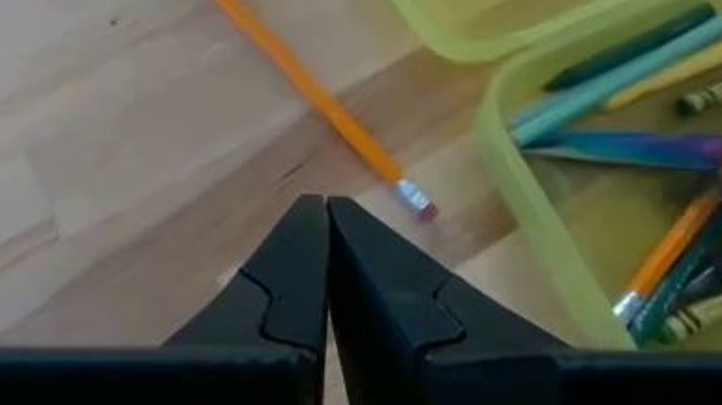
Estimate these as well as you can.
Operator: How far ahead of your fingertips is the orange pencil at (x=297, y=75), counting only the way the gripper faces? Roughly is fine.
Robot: Approximately 0.16 m
